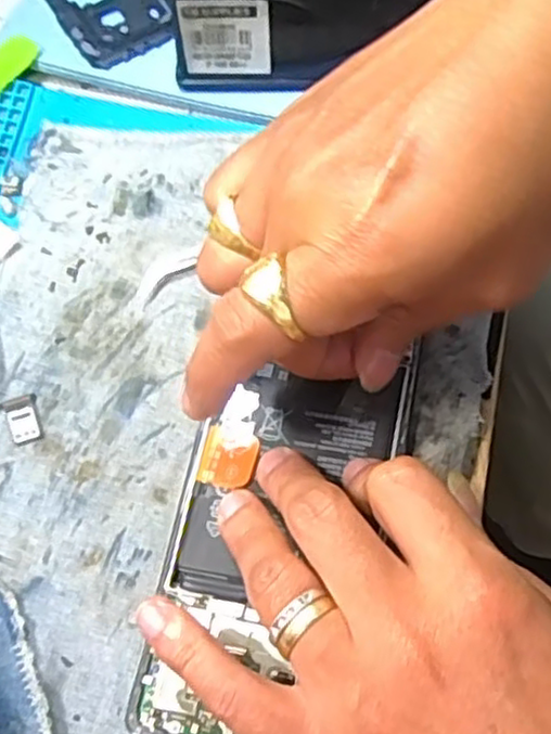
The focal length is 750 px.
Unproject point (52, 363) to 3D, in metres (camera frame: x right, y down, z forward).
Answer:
(-0.085, 0.000, 0.293)

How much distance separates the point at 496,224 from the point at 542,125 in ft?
0.09

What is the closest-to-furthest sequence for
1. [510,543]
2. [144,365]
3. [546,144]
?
[546,144] → [144,365] → [510,543]

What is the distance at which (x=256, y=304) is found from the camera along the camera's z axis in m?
0.20

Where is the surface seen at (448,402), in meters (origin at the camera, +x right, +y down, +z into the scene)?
(0.064, 0.014, 0.272)

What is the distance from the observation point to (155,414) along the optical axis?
283 mm

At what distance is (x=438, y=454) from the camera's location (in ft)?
0.86

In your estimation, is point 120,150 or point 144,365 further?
point 120,150

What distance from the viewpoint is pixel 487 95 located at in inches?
7.61

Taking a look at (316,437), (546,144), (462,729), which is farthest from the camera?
(316,437)

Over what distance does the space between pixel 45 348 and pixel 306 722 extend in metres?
0.17

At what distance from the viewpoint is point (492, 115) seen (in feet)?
0.63

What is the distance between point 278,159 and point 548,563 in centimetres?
80.4

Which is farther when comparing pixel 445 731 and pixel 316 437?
pixel 316 437

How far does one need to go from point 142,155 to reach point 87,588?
177mm

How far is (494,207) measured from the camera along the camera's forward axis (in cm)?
19.4

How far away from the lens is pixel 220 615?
24.5cm

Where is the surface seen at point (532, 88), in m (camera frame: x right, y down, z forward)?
(0.064, -0.068, 0.192)

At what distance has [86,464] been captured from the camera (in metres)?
0.28

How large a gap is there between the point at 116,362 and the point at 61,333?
0.03m

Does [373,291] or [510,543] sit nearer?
[373,291]

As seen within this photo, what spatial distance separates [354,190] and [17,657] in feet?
0.59

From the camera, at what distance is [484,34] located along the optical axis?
0.20 meters
